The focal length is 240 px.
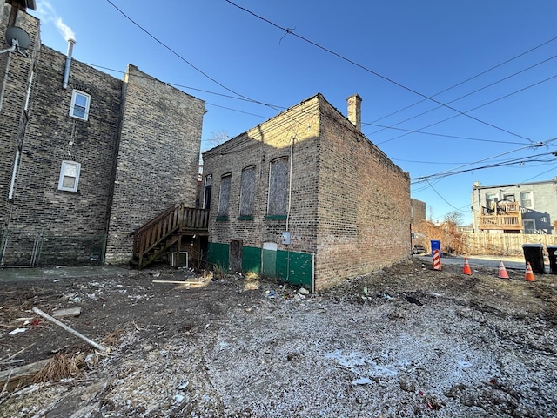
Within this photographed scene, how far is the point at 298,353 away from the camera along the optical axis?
3590mm

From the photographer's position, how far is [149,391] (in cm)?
262

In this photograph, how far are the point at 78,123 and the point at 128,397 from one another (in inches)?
480

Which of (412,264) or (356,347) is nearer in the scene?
(356,347)

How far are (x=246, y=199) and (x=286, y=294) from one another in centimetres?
437

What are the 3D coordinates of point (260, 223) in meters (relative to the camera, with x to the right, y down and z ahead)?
(-0.64, 0.52, 8.70)

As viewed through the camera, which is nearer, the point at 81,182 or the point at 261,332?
the point at 261,332

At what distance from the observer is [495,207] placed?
2173cm

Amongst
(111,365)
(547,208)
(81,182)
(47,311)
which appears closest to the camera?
(111,365)

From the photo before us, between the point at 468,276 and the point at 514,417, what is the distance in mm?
8244

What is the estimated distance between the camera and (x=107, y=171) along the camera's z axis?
442 inches

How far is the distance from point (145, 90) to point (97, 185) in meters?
5.07

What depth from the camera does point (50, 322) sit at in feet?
14.2

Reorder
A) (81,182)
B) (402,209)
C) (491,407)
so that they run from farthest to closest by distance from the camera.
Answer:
(402,209) → (81,182) → (491,407)

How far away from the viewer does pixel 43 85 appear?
385 inches

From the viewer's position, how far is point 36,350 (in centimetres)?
342

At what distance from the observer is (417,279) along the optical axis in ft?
28.7

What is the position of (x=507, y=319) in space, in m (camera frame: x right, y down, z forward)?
(4.75, 2.28, 5.00)

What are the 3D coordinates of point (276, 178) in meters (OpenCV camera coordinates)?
(-0.08, -1.09, 8.53)

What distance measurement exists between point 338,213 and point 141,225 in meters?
8.99

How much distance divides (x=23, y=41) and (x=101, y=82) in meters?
3.40

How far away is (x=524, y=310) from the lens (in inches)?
215

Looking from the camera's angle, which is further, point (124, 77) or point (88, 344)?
point (124, 77)
